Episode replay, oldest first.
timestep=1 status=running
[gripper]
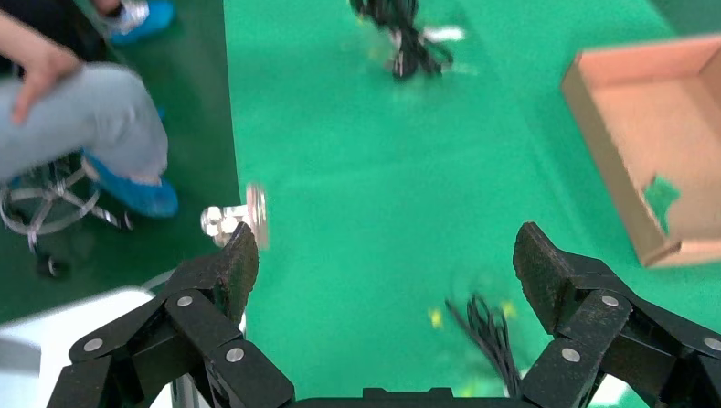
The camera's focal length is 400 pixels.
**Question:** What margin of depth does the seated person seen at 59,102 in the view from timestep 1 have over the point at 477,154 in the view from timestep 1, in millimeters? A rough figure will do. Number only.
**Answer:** 227

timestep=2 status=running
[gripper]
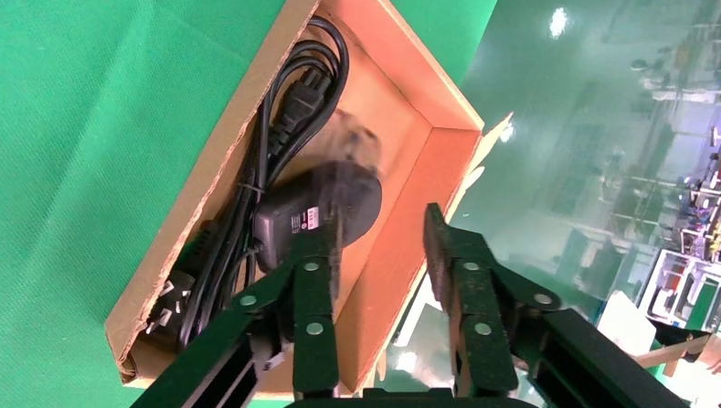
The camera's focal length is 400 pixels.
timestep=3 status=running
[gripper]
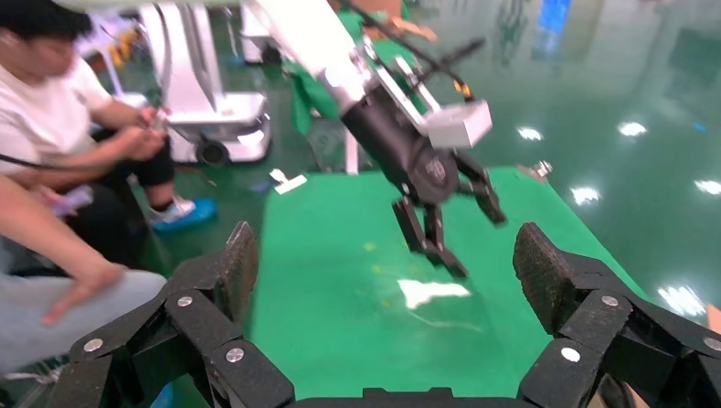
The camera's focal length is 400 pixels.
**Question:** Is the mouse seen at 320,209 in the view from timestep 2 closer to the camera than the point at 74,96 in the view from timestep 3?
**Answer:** Yep.

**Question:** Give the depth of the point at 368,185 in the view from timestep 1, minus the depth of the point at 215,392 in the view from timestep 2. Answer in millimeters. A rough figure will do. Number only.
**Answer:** 357

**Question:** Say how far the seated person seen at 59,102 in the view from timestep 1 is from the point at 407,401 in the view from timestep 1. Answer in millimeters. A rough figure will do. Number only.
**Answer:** 837

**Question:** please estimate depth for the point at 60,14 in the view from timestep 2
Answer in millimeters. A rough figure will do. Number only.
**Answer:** 177

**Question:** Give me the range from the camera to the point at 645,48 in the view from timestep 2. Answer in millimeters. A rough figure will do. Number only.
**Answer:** 2039

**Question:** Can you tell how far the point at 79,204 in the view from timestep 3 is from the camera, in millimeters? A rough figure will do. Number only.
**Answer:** 1090

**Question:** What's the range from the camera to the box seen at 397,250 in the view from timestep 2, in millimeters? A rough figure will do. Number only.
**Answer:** 341

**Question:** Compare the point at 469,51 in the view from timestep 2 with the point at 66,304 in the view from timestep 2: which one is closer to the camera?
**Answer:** point at 66,304 in the view from timestep 2

